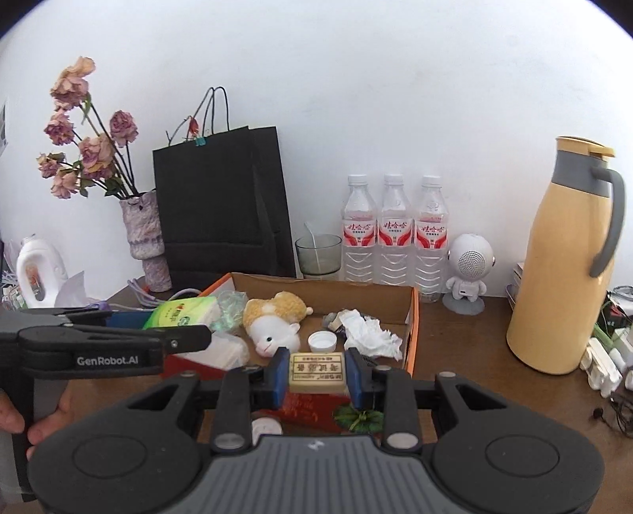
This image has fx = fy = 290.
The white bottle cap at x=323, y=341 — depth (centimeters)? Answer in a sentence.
The white bottle cap at x=323, y=341 appears at a camera distance of 41.0 centimeters.
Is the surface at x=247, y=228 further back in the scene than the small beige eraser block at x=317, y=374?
yes
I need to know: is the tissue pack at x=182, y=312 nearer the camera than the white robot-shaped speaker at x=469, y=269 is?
yes
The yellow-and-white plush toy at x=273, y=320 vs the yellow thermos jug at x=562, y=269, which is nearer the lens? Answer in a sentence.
Of the yellow-and-white plush toy at x=273, y=320 and the yellow thermos jug at x=562, y=269, the camera is closer to the yellow thermos jug.
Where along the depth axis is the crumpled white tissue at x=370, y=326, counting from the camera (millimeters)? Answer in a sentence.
Looking through the camera, the crumpled white tissue at x=370, y=326 is about 394 millimeters away.
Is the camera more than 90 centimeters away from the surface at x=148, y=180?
no
